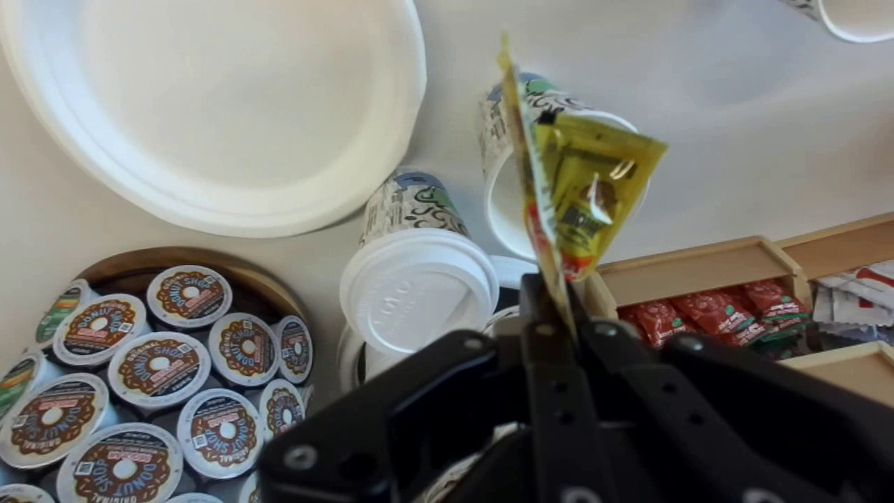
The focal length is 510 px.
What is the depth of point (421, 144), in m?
0.357
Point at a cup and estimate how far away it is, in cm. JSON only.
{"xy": [417, 288], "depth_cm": 27.5}
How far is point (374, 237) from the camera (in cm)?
29.0
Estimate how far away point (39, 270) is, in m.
0.374
